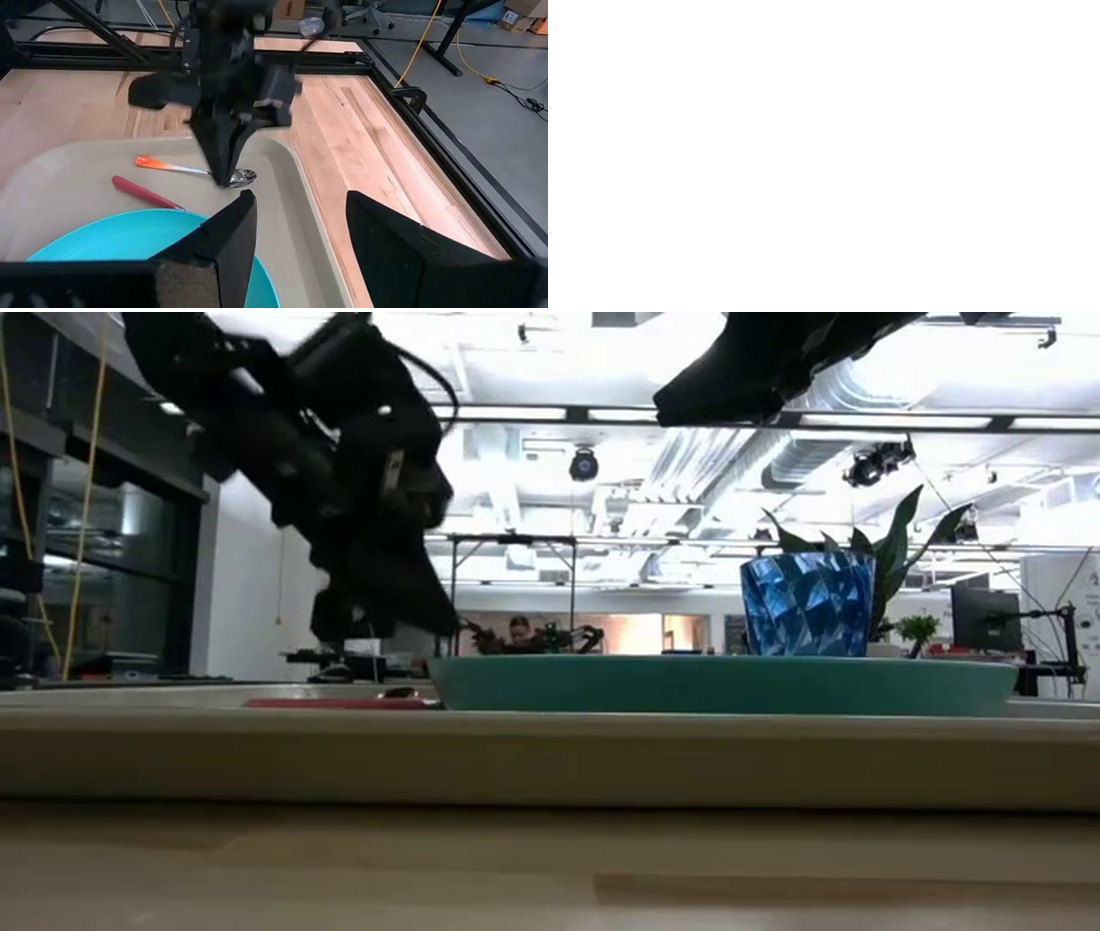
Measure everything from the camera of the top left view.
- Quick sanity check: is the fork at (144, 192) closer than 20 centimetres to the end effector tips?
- No.
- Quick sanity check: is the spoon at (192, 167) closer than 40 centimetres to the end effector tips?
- Yes.
